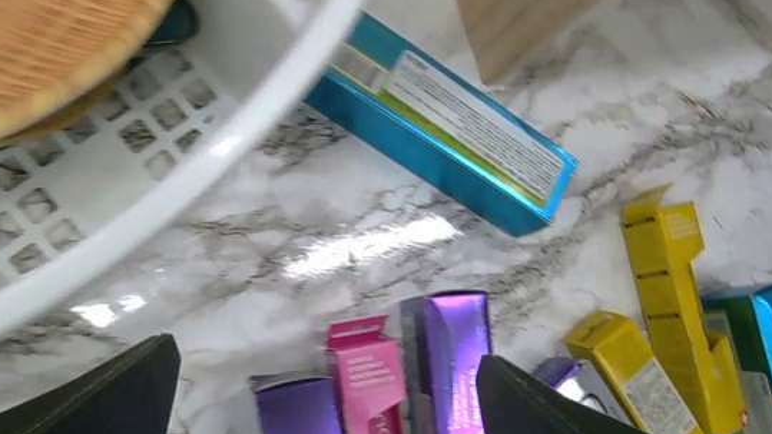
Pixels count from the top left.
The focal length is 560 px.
<question>On which side should I place a label so it sits over the white basket at (x=7, y=229), right or left?</question>
<answer>left</answer>
<question>One statement says the white basket at (x=7, y=229) is right of the image centre; another says it is left. Which should be rejected, the second or the first?</question>
<answer>the first</answer>
